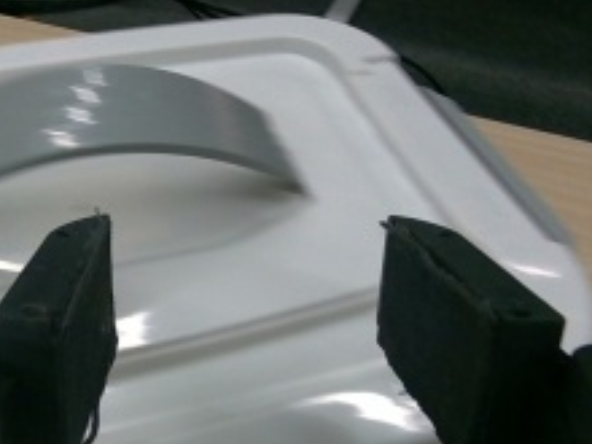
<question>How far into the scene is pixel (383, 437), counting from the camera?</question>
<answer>0.125 m</answer>
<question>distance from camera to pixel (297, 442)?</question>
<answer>0.120 m</answer>
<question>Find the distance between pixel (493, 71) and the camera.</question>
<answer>1.693 m</answer>
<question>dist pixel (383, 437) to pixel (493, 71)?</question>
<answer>1.711 m</answer>
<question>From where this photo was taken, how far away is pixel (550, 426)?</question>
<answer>0.075 m</answer>
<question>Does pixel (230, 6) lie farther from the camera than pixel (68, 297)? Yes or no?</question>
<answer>Yes</answer>
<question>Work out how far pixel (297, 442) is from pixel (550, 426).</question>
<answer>0.058 m</answer>
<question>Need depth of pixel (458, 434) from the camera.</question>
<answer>0.080 m</answer>
